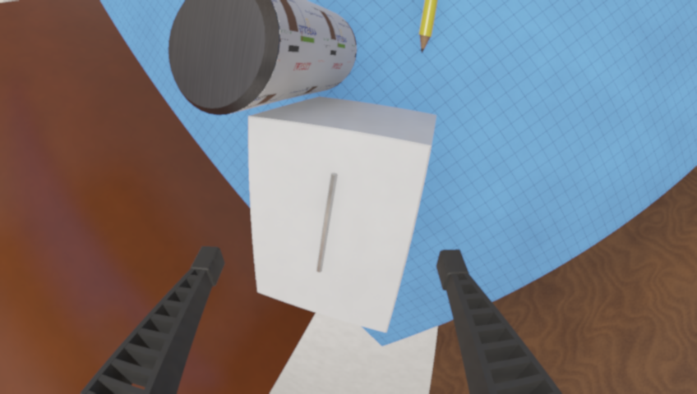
Operator: In three-dimensional space, how far apart are the can at (256, 52) and the box at (362, 208)?
1) 2 in 2) 3 in
Robot: 2
Operator: whether the can at (256, 52) is farther from the viewer than the box at (362, 208)
1) Yes 2) No
Robot: 2
Operator: Which one is more in the foreground, the spot at pixel (397, 147) or the spot at pixel (533, 275)?
1) the spot at pixel (397, 147) 2) the spot at pixel (533, 275)
Robot: 1
Operator: In the actual world, the spot at pixel (496, 282) is how far from the spot at pixel (633, 253)?
1) 9 in 2) 14 in
Robot: 1
